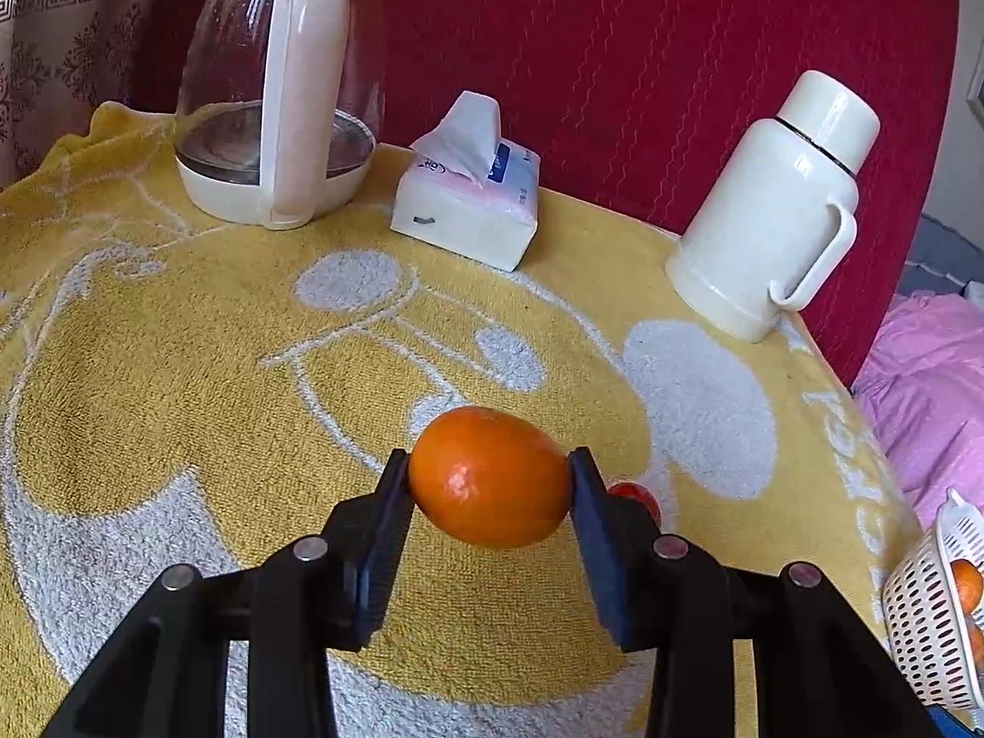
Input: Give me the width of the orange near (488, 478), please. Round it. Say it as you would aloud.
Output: four centimetres
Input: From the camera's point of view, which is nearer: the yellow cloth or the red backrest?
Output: the yellow cloth
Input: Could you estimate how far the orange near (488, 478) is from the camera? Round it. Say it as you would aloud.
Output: ten centimetres
